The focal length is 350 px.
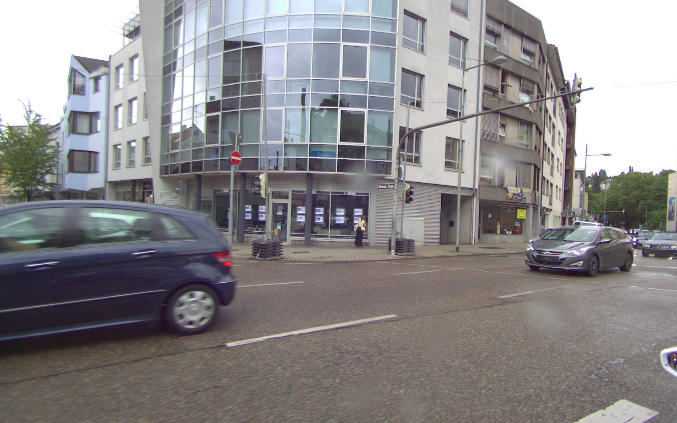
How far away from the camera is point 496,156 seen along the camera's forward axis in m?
23.5

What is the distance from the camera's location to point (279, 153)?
16.9m

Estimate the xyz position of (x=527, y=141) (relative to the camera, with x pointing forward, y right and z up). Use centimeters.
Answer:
(2588, 1392, 517)

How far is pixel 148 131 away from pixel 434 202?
59.6ft

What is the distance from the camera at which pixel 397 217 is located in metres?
18.4

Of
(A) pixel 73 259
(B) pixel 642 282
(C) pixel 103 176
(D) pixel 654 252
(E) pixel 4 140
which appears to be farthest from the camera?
(E) pixel 4 140

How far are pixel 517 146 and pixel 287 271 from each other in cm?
2159

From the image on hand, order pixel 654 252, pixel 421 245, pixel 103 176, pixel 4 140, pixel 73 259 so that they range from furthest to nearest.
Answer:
1. pixel 4 140
2. pixel 103 176
3. pixel 654 252
4. pixel 421 245
5. pixel 73 259

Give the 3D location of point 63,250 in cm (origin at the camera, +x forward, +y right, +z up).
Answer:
(364, -290, -37)

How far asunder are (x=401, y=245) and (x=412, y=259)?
207 centimetres

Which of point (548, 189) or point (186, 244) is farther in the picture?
point (548, 189)

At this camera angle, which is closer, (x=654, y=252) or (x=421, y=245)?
(x=421, y=245)

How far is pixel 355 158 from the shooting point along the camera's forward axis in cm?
1681

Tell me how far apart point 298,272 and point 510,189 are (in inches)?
797

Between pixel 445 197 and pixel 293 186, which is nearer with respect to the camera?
pixel 293 186

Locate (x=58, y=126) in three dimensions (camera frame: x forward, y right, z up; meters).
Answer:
(37.94, -30.85, 9.19)

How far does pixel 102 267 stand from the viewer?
3.79 meters

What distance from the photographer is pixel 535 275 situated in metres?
9.38

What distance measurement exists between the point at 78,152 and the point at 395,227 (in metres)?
29.7

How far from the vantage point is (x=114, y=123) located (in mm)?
28029

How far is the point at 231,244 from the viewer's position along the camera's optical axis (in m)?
4.53

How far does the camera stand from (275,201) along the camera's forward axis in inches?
884

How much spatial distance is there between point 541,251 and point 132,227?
10823mm
